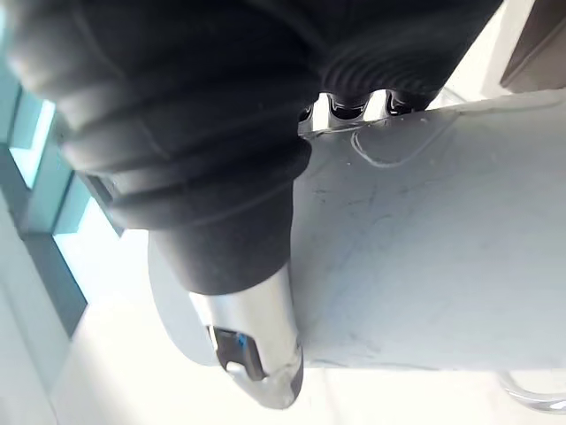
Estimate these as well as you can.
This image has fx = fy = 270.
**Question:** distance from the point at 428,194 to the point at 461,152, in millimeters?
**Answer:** 16 mm.

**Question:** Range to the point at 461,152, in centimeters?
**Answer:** 8.5 cm.

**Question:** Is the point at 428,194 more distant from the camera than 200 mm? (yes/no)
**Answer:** No.

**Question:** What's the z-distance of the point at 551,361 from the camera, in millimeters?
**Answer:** 78 mm.

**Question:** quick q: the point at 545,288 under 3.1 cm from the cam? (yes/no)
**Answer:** No.

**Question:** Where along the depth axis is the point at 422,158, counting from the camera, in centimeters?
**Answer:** 8.9 cm.

